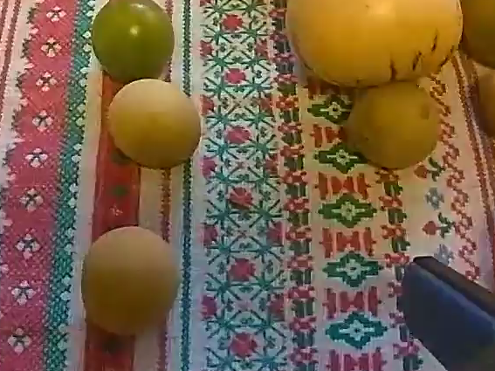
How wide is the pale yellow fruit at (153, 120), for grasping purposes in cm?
about 2.8 cm

